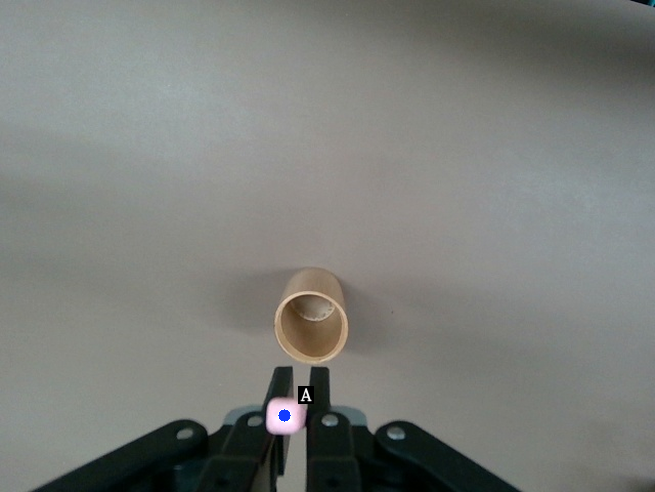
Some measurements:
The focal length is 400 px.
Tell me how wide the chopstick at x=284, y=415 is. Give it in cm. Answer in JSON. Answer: {"result_cm": 1.2}
